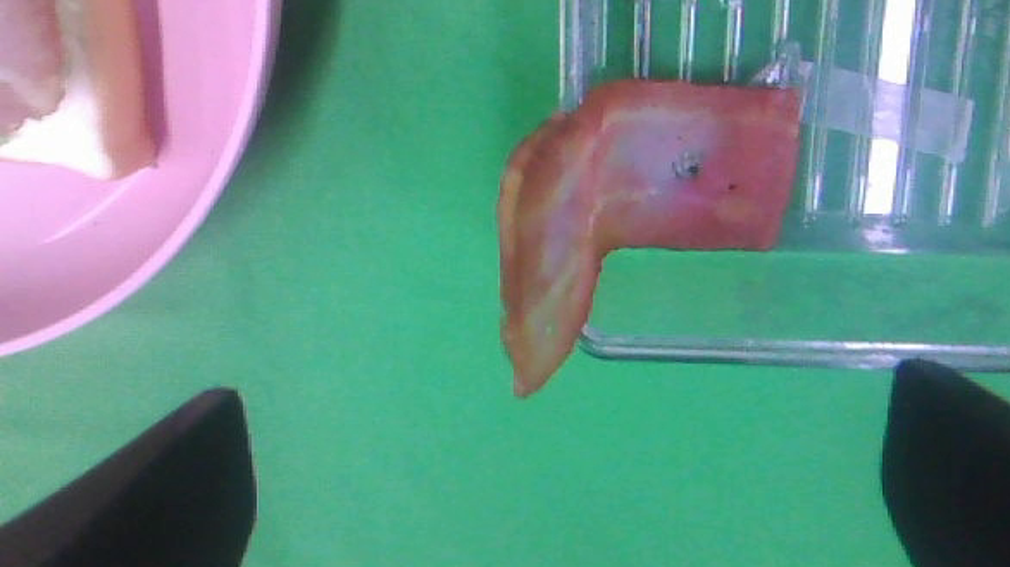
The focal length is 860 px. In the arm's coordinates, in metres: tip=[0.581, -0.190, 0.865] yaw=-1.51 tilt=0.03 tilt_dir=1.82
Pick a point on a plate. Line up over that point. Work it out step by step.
Plate: pixel (81, 243)
Going straight down, the gripper lands at: (554, 341)
Error right in the picture ≈ -0.121 m
Error up in the picture ≈ -0.019 m (measured in the arm's xy plane; from this camera angle, the point appears above the landing spot)
Picture right, in the arm's axes = (cos(yaw), sin(yaw)) = (cos(-1.51), sin(-1.51)) = (0.061, -0.998)
Picture up, in the arm's axes = (-sin(yaw), cos(yaw)) = (0.998, 0.061)
Move = error right × picture right + error up × picture up = -0.121 × (0.061, -0.998) + (-0.019) × (0.998, 0.061) = (-0.026, 0.120) m
Goal = tip + move = (0.581, -0.190) + (-0.026, 0.120) = (0.555, -0.070) m
Distance to move = √((-0.026)² + 0.120²) = 0.123 m
Already lined up (within 0.02 m)? 0.123 ≥ 0.02, so no
